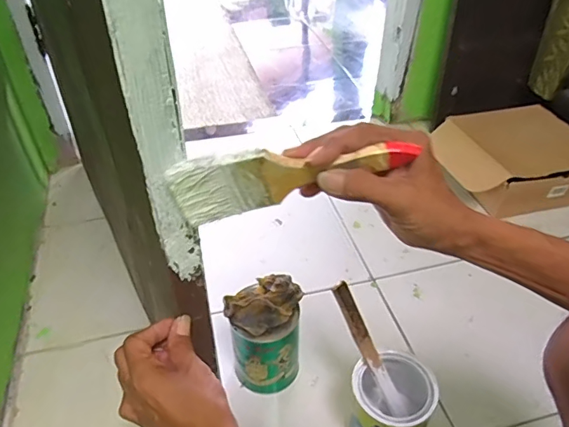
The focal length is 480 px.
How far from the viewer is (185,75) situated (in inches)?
64.09

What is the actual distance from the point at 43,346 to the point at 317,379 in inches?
17.42

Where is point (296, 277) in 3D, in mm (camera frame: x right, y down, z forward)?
(23, 125, 927)

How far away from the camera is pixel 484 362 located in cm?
76.7

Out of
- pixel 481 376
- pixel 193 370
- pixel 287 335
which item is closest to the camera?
pixel 193 370

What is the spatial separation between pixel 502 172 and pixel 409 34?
419 mm

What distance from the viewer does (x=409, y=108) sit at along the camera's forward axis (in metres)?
1.257

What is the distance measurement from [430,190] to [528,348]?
0.561 m

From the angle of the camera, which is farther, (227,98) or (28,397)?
(227,98)

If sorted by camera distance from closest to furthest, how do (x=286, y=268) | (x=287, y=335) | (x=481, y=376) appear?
(x=287, y=335) → (x=481, y=376) → (x=286, y=268)

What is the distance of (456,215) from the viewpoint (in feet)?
1.185

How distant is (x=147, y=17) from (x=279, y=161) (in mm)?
126

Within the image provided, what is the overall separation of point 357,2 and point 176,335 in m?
2.140

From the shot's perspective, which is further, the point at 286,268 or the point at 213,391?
the point at 286,268

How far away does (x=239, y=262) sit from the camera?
922mm

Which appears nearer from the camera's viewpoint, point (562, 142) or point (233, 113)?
point (562, 142)

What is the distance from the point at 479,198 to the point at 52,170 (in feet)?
3.209

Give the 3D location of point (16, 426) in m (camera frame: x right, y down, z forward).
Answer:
(-0.380, 0.302, 0.678)

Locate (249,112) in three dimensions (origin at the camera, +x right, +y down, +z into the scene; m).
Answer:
(-0.104, -0.296, 1.407)

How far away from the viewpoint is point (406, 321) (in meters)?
0.818

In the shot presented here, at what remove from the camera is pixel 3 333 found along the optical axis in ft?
2.588

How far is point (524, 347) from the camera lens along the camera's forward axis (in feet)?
2.538

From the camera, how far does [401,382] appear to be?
0.692 metres
